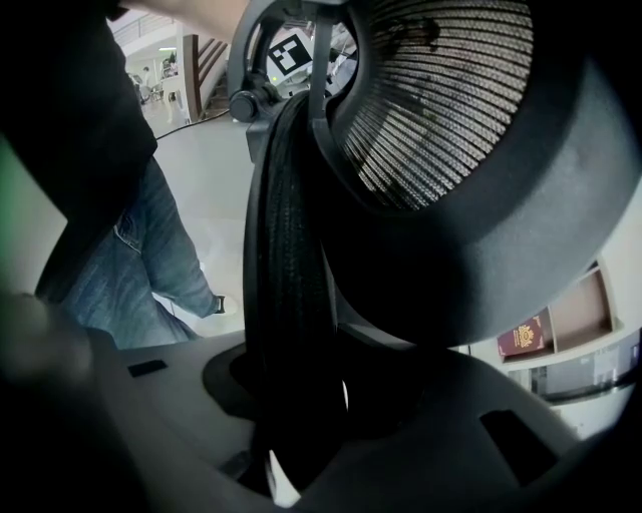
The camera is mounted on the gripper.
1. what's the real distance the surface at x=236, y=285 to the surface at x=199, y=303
31.5 cm
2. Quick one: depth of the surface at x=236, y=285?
96.2 cm
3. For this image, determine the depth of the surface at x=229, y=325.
84.0 cm
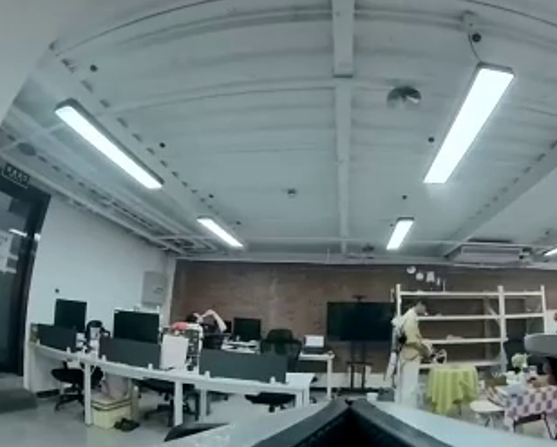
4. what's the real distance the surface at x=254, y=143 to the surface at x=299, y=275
298.6 cm
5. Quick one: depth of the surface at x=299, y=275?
502.1 cm
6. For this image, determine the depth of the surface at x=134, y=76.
196.3 cm
